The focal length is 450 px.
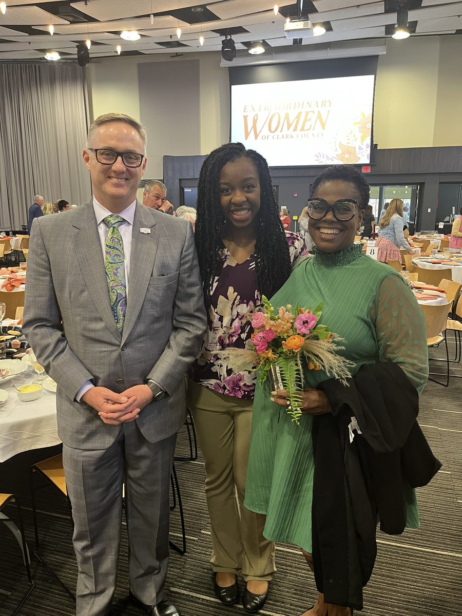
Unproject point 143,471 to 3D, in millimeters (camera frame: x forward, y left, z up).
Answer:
(1724, 334, -627)

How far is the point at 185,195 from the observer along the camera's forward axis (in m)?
13.8

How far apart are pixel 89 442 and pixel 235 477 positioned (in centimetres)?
65

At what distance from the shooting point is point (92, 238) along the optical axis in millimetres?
1570

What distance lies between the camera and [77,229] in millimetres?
1571

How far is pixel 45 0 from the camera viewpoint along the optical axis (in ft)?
27.0

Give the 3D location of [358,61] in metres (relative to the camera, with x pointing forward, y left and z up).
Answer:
(11.95, -3.39, 6.56)

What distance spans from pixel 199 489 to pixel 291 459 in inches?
63.1

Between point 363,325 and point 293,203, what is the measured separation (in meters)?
12.1

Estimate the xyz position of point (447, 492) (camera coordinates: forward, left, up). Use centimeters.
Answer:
(286, -138, -117)

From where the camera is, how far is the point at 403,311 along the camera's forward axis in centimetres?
134

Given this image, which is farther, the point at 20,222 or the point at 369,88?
the point at 20,222

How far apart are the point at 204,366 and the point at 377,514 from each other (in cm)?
81

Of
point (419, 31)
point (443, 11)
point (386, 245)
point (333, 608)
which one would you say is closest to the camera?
point (333, 608)

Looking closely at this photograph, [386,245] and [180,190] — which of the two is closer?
[386,245]

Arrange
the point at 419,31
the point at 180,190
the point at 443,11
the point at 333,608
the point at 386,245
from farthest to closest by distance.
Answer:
1. the point at 180,190
2. the point at 419,31
3. the point at 443,11
4. the point at 386,245
5. the point at 333,608

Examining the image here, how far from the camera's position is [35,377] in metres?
2.24

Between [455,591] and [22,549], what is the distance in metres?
2.02

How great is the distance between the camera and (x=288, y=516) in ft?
4.98

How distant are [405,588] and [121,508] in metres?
1.40

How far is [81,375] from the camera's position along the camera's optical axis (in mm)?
1544

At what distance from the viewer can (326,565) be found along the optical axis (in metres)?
1.40
